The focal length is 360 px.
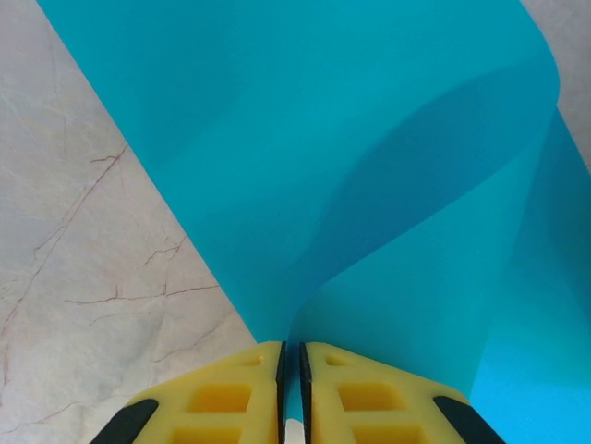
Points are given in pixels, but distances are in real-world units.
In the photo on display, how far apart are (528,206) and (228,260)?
3.07 inches

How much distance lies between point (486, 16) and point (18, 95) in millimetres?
120

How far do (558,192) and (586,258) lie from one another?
0.062 feet

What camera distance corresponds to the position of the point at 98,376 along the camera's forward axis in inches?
4.31

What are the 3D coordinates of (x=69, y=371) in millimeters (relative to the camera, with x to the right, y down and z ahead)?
(-68, 45, 110)

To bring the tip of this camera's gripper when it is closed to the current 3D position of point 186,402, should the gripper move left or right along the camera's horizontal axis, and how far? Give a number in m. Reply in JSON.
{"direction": "left", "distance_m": 0.019}

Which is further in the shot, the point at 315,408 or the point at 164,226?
the point at 164,226

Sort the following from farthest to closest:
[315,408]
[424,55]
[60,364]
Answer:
1. [60,364]
2. [424,55]
3. [315,408]

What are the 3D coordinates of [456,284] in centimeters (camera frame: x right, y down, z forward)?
(4.3, 1.6, 9.3)

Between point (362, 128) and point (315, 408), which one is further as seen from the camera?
point (362, 128)

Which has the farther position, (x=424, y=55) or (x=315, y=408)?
(x=424, y=55)

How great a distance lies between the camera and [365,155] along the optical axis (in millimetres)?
91

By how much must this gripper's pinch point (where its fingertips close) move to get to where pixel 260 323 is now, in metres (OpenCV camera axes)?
(-0.009, -0.008, 0.008)

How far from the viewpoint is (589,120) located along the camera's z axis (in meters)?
0.085

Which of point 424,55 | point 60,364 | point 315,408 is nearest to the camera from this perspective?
point 315,408

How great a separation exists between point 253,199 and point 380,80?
0.043 metres

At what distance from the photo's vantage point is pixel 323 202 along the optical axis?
9.3 centimetres

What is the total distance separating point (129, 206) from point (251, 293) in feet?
0.135

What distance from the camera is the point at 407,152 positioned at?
0.295 feet

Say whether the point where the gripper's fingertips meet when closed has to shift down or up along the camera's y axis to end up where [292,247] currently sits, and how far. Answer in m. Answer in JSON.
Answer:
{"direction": "up", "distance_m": 0.029}

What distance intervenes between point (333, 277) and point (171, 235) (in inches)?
1.80

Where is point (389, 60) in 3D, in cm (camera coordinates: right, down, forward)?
(2.4, -3.9, 8.7)

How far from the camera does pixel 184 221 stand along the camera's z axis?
0.098m

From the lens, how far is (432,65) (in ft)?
0.282

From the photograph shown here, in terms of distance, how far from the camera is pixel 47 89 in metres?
0.096

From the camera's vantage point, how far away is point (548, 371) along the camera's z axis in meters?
0.096

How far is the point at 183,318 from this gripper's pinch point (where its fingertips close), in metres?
0.034
